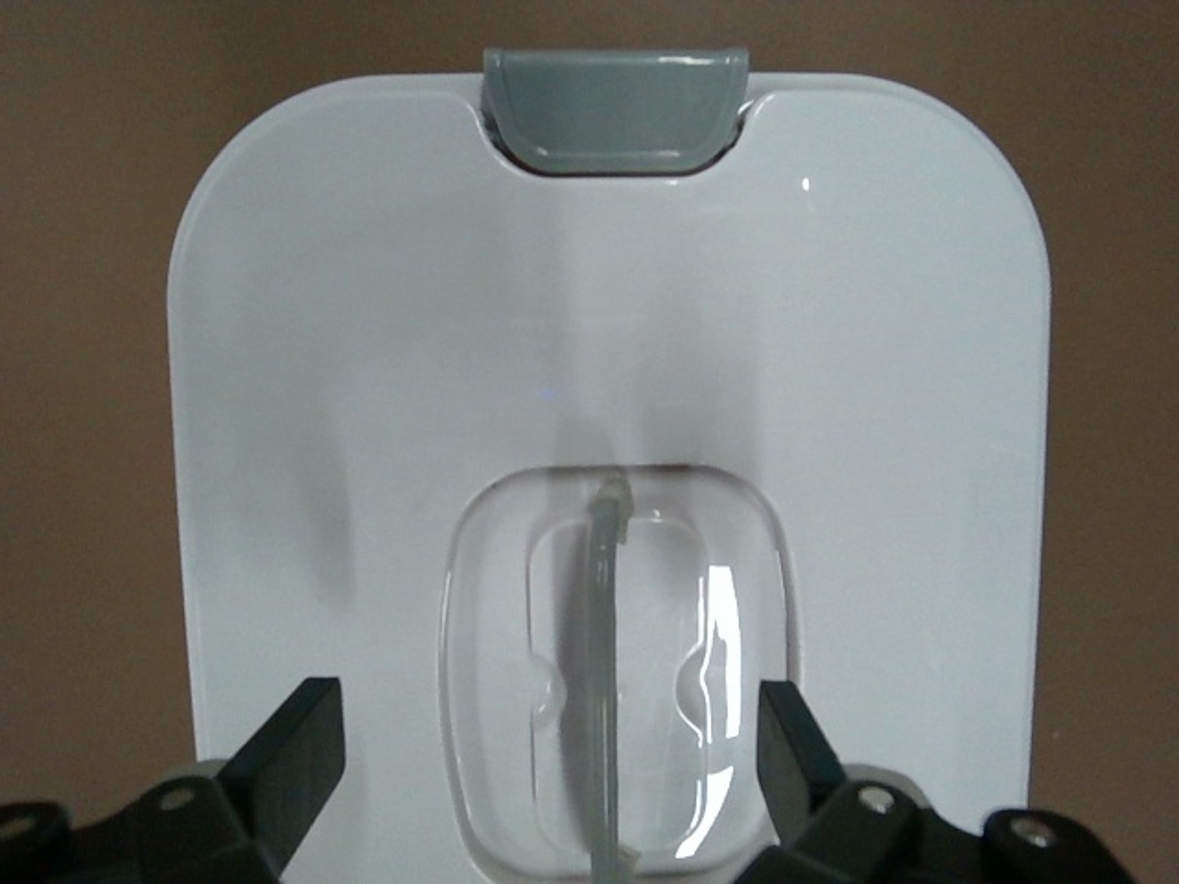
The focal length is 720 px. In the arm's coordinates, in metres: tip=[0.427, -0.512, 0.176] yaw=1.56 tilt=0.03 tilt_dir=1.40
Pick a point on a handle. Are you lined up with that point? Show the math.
Handle: pixel (603, 684)
Going straight down, the gripper lands at: (553, 665)
Gap right in the picture ≈ 0.013 m
Gap up in the picture ≈ -0.006 m
Picture right, in the arm's axes = (cos(yaw), sin(yaw)) = (cos(1.56), sin(1.56)) = (0.011, 1.000)
Picture up, in the arm's axes = (-sin(yaw), cos(yaw)) = (-1.000, 0.011)
Move = gap right × picture right + gap up × picture up = 0.013 × (0.011, 1.000) + (-0.006) × (-1.000, 0.011) = (0.006, 0.013) m
Goal = tip + move = (0.427, -0.512) + (0.006, 0.013) = (0.433, -0.499) m
Distance to move = √(0.006² + 0.013²) = 0.014 m
Lined up (within 0.02 m)? 0.014 < 0.02, so yes
